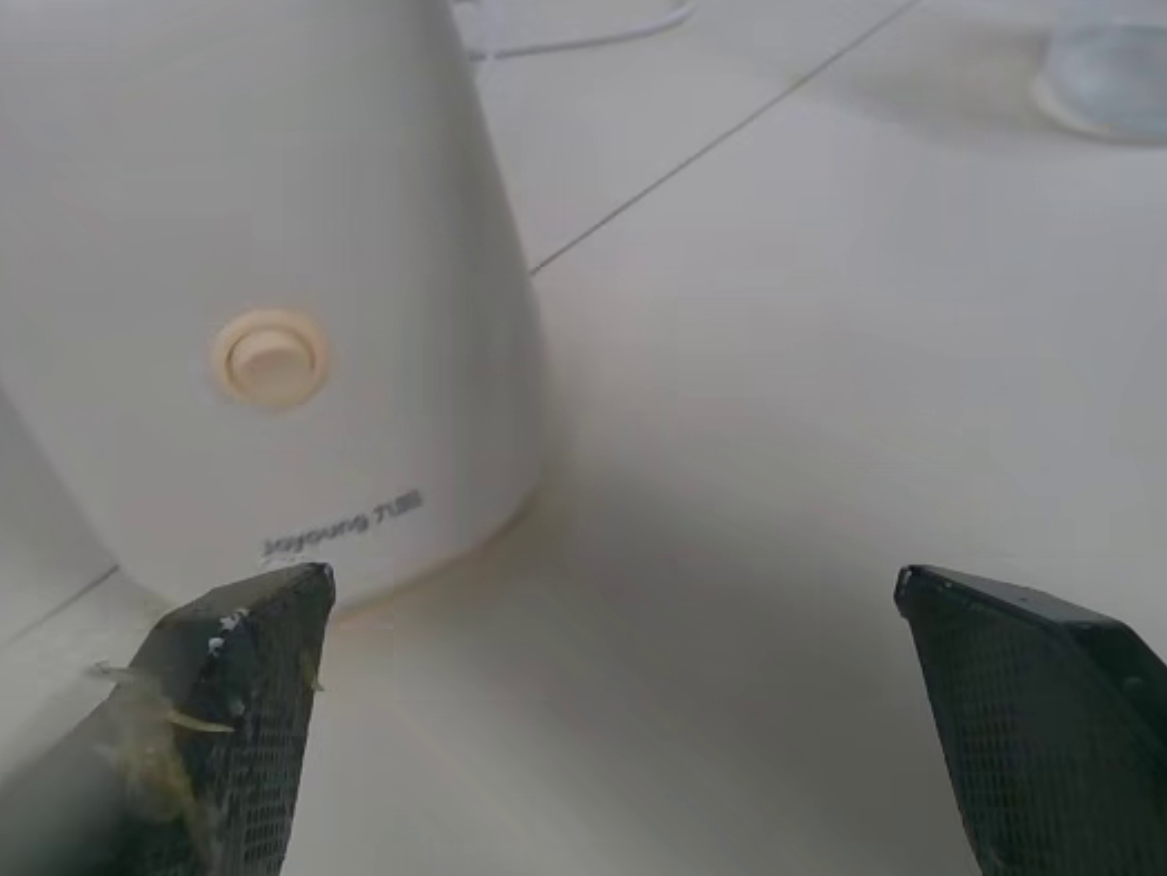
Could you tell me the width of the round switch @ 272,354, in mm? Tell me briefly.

Width-wise, the round switch @ 272,354 comes in at 22 millimetres.

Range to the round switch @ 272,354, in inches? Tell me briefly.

The round switch @ 272,354 lies at roughly 6.9 inches from the camera.

